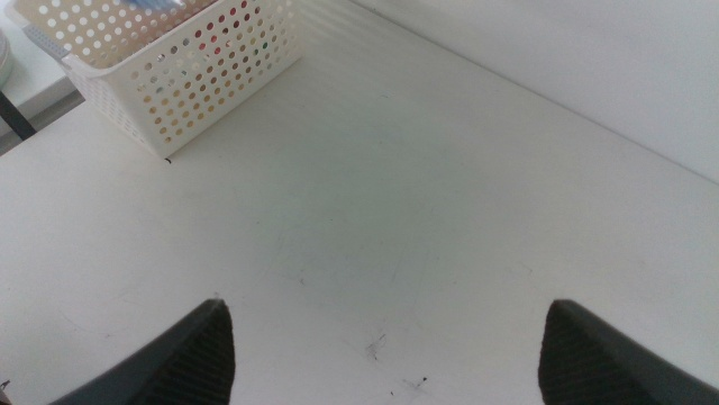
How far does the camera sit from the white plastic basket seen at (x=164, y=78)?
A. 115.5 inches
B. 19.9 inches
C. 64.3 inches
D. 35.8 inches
B. 19.9 inches
